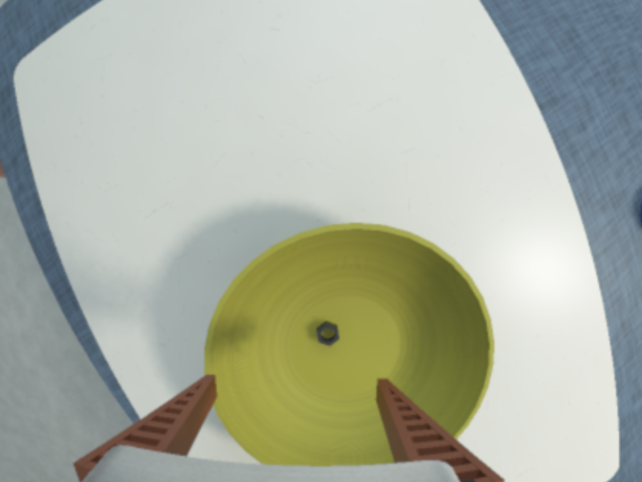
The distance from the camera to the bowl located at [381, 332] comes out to 223 mm.
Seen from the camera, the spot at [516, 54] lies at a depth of 217 mm.
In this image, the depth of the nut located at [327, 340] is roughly 220 mm.
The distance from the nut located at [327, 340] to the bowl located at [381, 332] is 34 mm.
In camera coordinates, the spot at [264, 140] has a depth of 218 mm.
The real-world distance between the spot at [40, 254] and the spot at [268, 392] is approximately 196 mm.
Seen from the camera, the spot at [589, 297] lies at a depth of 228 mm.
